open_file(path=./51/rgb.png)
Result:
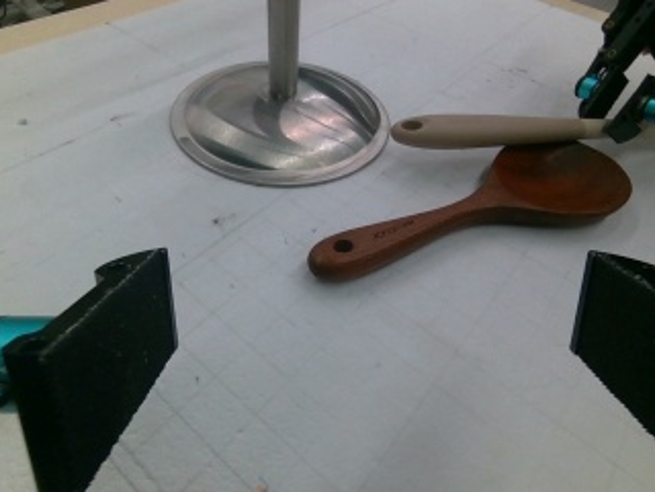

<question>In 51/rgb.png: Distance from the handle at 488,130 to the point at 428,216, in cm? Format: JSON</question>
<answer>{"result_cm": 8.1}</answer>
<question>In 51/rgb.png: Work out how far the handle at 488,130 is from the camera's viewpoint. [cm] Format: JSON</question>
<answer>{"result_cm": 27.2}</answer>
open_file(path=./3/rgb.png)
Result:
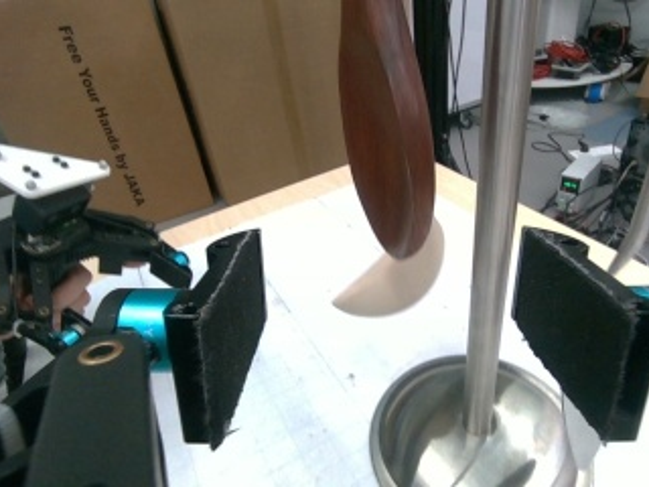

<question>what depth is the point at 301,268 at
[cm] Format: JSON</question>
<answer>{"result_cm": 50.2}</answer>
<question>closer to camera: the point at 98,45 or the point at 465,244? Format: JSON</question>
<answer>{"result": "point at 465,244"}</answer>
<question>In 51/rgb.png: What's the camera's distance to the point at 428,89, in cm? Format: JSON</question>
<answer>{"result_cm": 35.2}</answer>
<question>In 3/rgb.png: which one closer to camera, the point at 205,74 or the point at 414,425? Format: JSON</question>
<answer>{"result": "point at 414,425"}</answer>
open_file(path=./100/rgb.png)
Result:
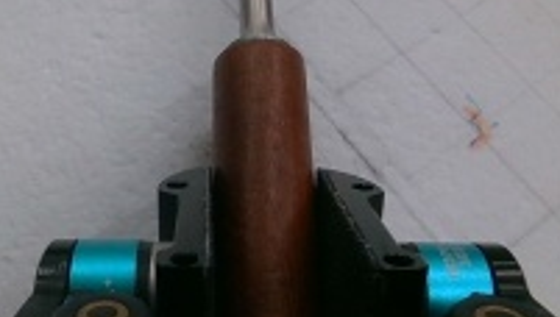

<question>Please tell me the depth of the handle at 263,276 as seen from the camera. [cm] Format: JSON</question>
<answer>{"result_cm": 8.9}</answer>
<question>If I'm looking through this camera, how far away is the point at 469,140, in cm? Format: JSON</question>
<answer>{"result_cm": 14.0}</answer>
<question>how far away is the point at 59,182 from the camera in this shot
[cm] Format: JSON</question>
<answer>{"result_cm": 11.9}</answer>
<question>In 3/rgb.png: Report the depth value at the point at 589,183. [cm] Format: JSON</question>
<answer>{"result_cm": 159.2}</answer>
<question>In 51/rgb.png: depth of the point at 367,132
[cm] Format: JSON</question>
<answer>{"result_cm": 30.0}</answer>
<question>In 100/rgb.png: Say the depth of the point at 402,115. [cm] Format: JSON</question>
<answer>{"result_cm": 14.0}</answer>
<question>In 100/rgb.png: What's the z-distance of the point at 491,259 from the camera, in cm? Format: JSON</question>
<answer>{"result_cm": 8.3}</answer>
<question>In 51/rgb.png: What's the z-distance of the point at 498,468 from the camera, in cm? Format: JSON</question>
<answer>{"result_cm": 16.8}</answer>
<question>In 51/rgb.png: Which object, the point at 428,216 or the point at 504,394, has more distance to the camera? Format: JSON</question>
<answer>{"result": "point at 428,216"}</answer>
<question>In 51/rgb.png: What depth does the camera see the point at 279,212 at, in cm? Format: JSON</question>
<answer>{"result_cm": 24.8}</answer>
